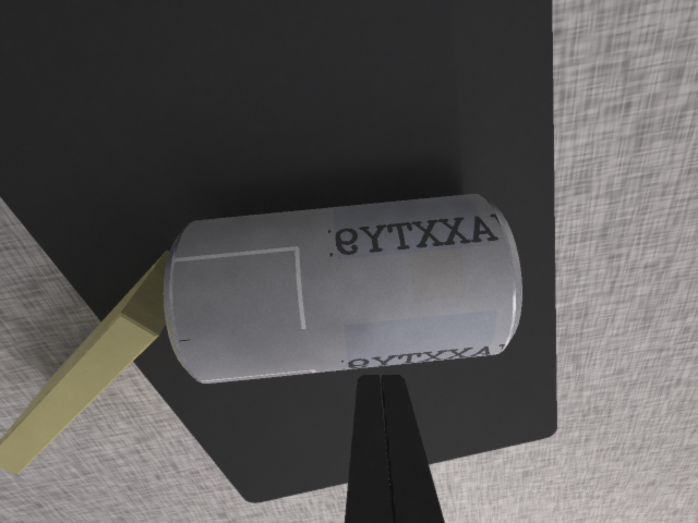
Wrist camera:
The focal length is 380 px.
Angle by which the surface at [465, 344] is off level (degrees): 15
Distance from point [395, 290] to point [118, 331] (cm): 10.4
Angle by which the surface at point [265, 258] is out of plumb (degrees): 34
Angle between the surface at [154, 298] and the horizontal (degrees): 90
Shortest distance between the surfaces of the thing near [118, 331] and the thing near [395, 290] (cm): 1.1
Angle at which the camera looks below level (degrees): 60
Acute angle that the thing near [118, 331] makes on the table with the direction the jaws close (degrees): 44
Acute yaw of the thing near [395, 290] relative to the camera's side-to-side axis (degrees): 5
